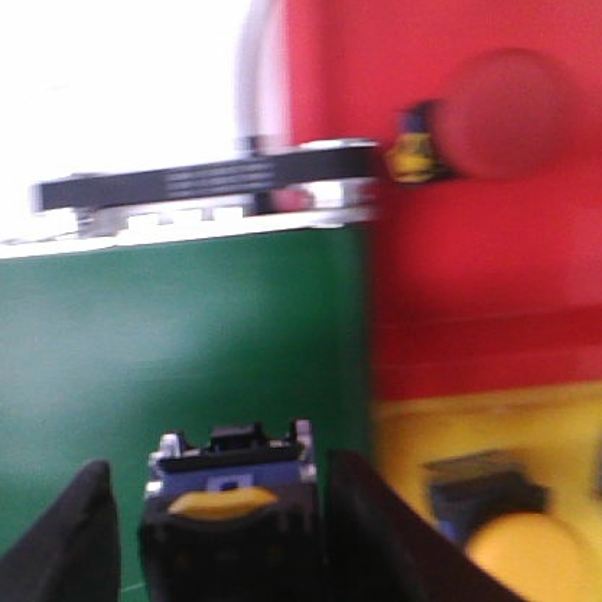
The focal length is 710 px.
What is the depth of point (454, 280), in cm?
28.5
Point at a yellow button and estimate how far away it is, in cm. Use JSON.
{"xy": [234, 503], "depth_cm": 10.1}
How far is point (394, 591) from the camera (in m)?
0.08
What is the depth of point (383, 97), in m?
0.28
